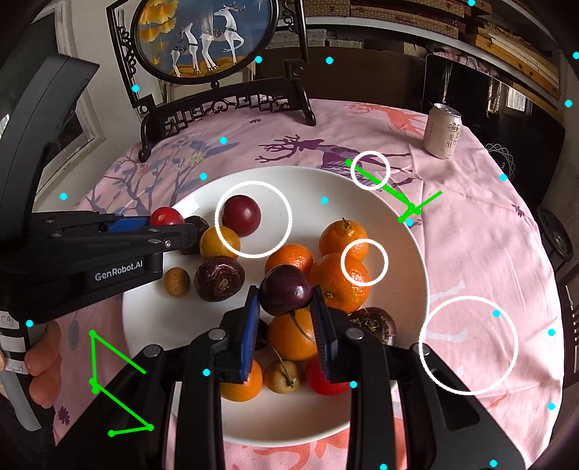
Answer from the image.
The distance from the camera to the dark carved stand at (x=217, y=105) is 415 mm.
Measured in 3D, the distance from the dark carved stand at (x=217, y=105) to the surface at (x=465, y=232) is 508 mm.
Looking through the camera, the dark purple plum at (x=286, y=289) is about 108 mm away.
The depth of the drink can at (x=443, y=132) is 270 mm.
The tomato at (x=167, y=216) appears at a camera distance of 154 mm.
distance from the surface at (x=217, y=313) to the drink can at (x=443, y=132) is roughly 406 mm
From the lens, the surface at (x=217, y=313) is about 170 mm away.
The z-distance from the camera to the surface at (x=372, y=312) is 133 mm.
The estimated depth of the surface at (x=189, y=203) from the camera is 224 mm.
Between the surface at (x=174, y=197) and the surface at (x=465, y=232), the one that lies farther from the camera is the surface at (x=174, y=197).
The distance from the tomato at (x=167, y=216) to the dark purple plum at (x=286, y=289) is 111 mm.
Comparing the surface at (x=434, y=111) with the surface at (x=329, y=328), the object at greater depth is the surface at (x=434, y=111).
